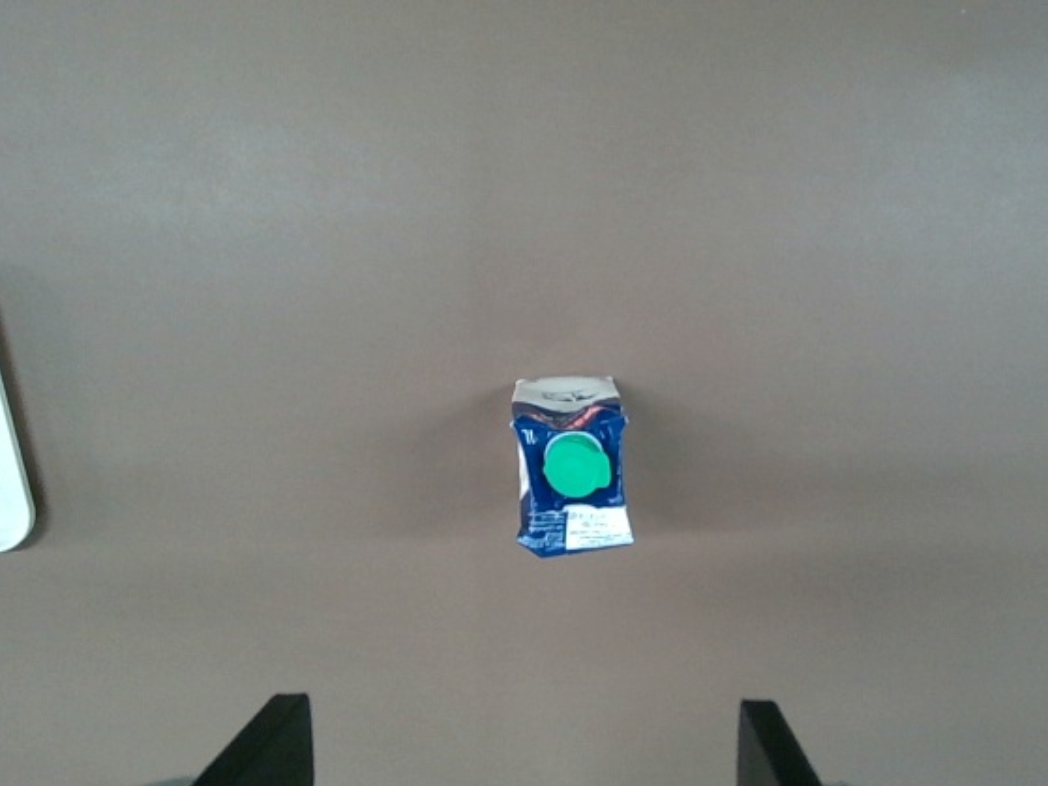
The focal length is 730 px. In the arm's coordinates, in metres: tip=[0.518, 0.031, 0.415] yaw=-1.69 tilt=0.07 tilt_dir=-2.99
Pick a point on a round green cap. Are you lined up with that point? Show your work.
Round green cap: pixel (578, 469)
Going straight down, the gripper lands at: (547, 488)
Offset right in the image: about 0.016 m
Offset up in the image: about 0.011 m
Image right, in the arm's axes = (cos(yaw), sin(yaw)) = (cos(-1.69), sin(-1.69)) = (-0.119, -0.993)
Image up, in the arm's axes = (-sin(yaw), cos(yaw)) = (0.993, -0.119)
Move = offset right * image right + offset up * image up = 0.016 * (-0.119, -0.993) + 0.011 * (0.993, -0.119) = (0.009, -0.017) m
Target = tip + move = (0.518, 0.031) + (0.009, -0.017) = (0.527, 0.014) m
Distance to move = sqrt(0.009^2 + (-0.017)^2) = 0.019 m
Lined up (within 0.02 m)? 0.019 < 0.02, so yes
